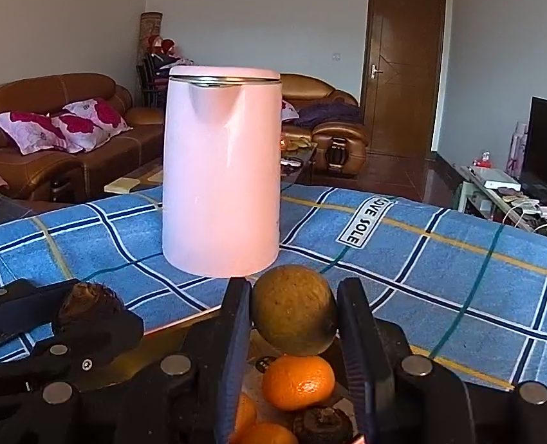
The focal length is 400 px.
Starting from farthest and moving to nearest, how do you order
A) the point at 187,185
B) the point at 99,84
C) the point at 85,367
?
1. the point at 99,84
2. the point at 187,185
3. the point at 85,367

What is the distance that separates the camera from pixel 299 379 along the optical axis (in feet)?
0.76

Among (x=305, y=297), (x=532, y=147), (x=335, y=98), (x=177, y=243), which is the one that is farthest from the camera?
(x=335, y=98)

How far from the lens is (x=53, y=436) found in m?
0.06

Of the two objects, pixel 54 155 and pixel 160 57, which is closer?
pixel 54 155

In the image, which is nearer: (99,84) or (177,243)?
(177,243)

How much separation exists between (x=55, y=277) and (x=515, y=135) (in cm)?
245.1

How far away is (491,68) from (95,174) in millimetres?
2999

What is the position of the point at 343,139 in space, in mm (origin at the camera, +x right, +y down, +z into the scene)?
(591, -692, 3269)

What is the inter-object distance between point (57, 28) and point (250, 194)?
3.42 meters

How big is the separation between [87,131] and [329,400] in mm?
2589

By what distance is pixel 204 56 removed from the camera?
4.10 m

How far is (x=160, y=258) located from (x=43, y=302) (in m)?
0.28

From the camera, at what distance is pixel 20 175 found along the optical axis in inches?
65.94

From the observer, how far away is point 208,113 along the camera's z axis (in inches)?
13.95

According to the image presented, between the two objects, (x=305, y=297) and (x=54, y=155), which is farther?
(x=54, y=155)

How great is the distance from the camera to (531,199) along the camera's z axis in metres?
1.66

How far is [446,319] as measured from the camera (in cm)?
34.7

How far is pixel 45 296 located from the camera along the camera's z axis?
169 millimetres

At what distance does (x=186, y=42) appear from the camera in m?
4.07

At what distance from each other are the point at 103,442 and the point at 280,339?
0.192 ft

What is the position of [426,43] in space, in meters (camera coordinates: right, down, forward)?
(1.679, -1.944, 3.801)

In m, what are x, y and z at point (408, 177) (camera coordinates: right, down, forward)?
(1.258, -0.400, 3.534)
